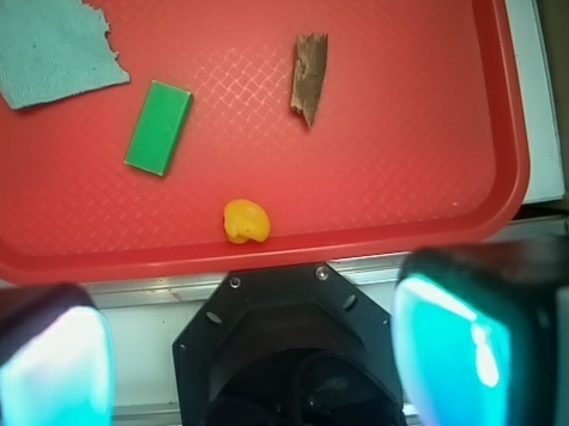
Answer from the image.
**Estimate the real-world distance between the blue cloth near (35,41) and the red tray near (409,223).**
The direct distance between the blue cloth and the red tray works out to 29.6 cm.

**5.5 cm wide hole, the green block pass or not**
yes

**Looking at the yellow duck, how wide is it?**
From the image, the width of the yellow duck is estimated at 3.1 cm.

